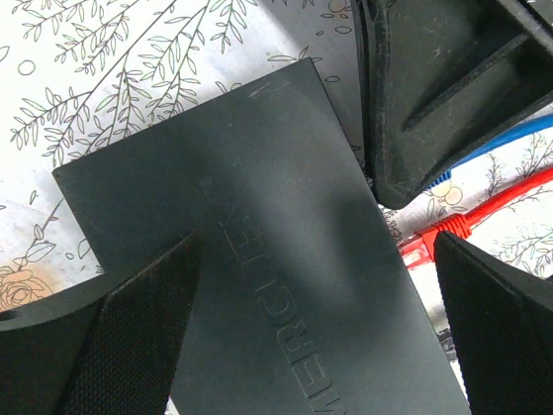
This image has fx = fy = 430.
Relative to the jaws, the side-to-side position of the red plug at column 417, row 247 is 0.04 meters to the right.
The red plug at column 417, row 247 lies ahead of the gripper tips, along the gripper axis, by 0.01 meters.
